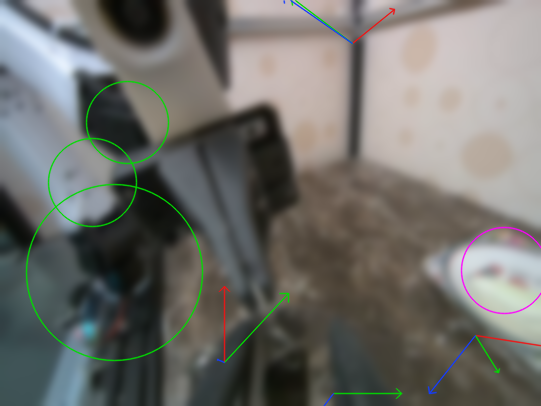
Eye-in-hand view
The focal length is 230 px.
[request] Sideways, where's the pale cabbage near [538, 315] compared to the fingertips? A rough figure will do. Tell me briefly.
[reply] Roughly 29 cm right.
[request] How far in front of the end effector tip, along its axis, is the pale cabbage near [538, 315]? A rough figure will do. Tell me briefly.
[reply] 13 cm along the approach axis.
